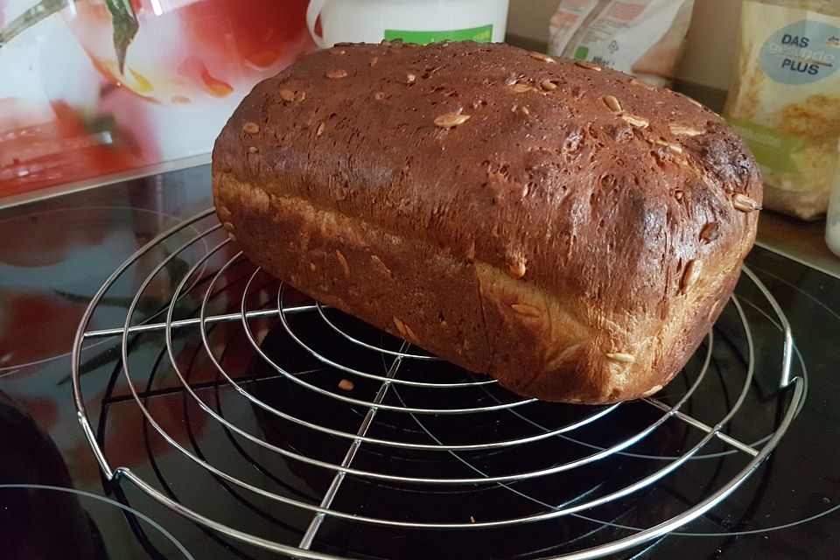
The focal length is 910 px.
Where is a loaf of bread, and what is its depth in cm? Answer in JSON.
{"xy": [497, 209], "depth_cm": 36.0}
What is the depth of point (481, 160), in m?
0.367
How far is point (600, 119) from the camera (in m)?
0.376
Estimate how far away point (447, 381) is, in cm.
43.0
